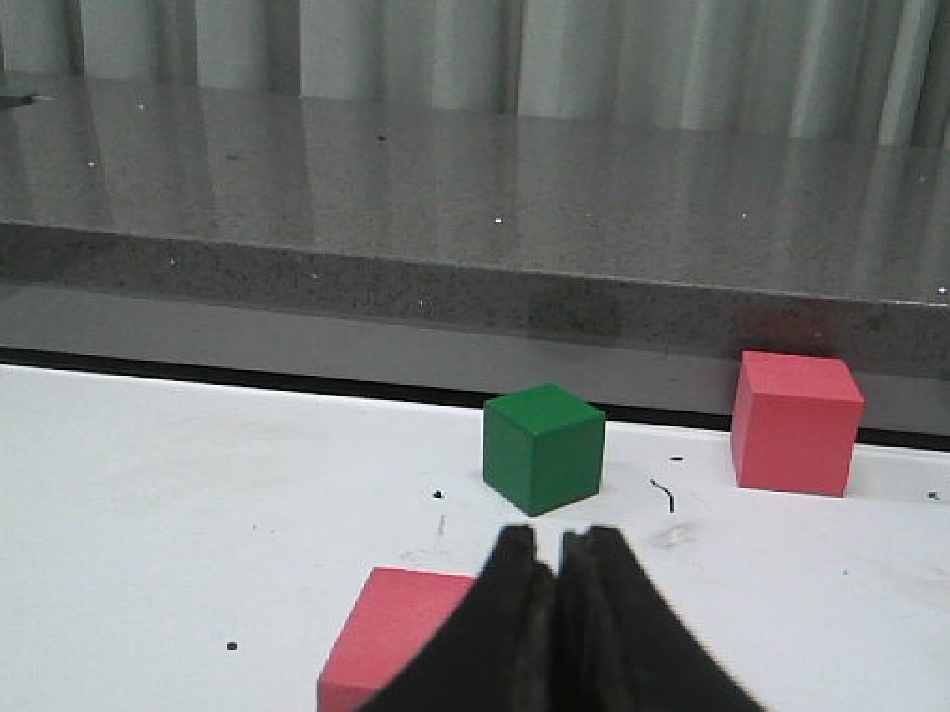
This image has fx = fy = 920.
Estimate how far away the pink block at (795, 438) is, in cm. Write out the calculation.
Physical size ~ 7.7 cm
Edge pixels: (790, 491), (804, 358)
Size in pixels = sqrt((804 - 790)**2 + (491 - 358)**2) = 134 px
Depth = focal length * physical size / size in pixels = 920 * 7.7 / 134 = 52.9 cm
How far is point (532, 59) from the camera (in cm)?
112.4
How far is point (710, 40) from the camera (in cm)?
108.7
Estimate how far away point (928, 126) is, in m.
1.14
